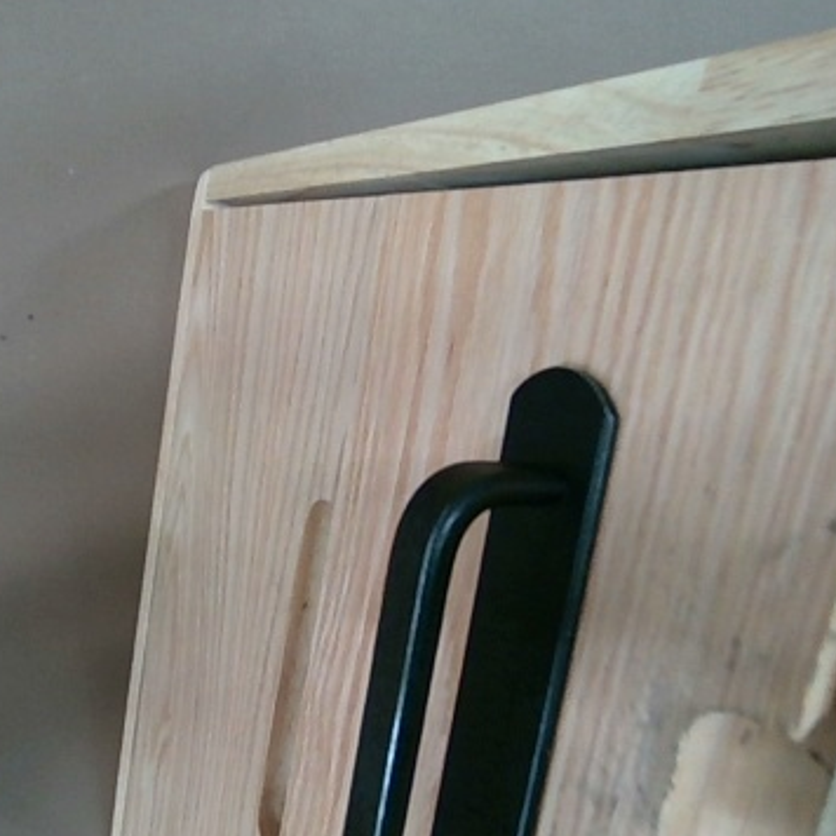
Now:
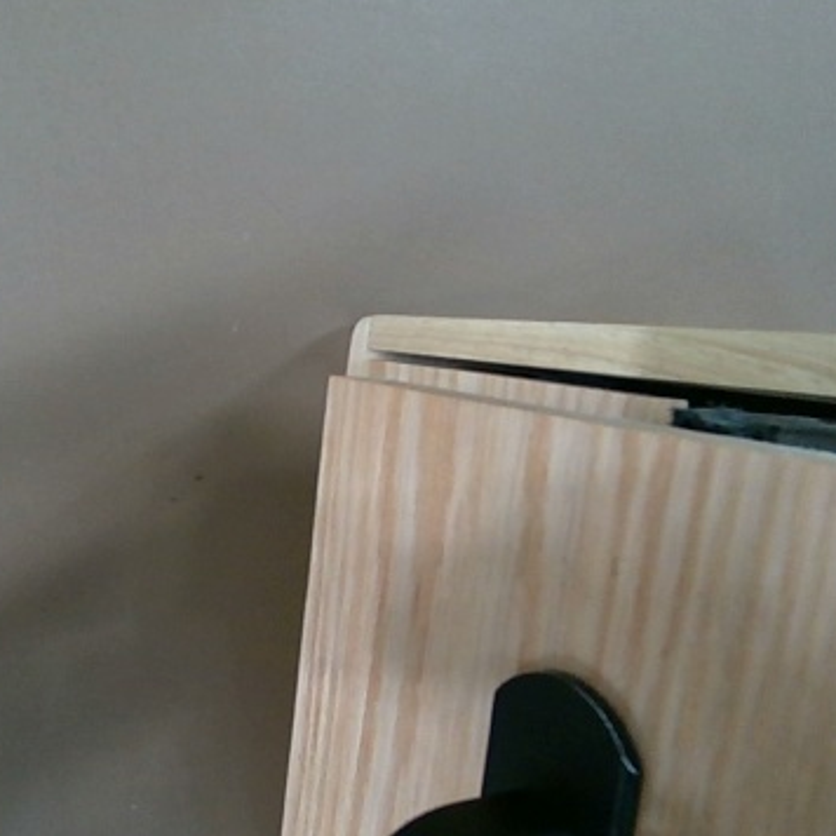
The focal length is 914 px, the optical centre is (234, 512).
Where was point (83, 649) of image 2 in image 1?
out of view
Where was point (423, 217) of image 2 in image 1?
[271, 79]
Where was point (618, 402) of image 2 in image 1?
[361, 201]
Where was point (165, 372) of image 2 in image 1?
out of view
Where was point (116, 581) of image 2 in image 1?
out of view
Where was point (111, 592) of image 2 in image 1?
out of view
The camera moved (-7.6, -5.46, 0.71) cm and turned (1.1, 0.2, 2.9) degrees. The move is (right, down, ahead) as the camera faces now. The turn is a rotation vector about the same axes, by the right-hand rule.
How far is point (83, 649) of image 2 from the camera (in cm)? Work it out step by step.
In image 1: out of view, so can't triangulate
Depth by eye ≈ 37.1 cm
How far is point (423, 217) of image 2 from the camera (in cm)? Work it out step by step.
In image 1: (271, 79)
Lens distortion: small
Without the rotation = (271, 79) rotated by (-1.1, -0.2, -2.9) degrees = (246, 99)
Disparity in x = 246 − 423 = -177 px
Pixels from centre = 246 − 234 = 12 px
Depth = (focal length × move right − pixels from centre × move ahead) ÷ disparity = (914 × (-7.6) − 12 × 0.71) ÷ (-177) = (-6946.4 − 8.52) ÷ (-177) = -6954.92 ÷ (-177) = 39.3 cm
